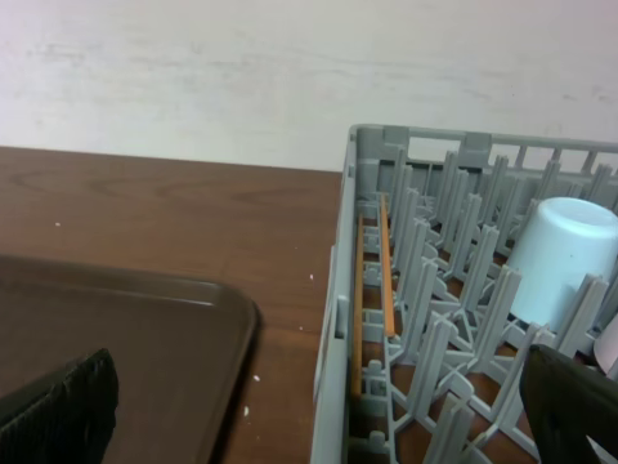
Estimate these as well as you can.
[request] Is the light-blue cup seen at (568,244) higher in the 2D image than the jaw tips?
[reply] Yes.
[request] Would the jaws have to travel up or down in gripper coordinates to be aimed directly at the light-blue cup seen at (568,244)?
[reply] Shift down.
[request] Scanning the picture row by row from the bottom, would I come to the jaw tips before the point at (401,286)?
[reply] Yes.
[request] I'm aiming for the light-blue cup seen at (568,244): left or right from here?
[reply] It's right for the light-blue cup seen at (568,244).
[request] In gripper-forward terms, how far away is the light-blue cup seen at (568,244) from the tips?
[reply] 18.6 cm more.
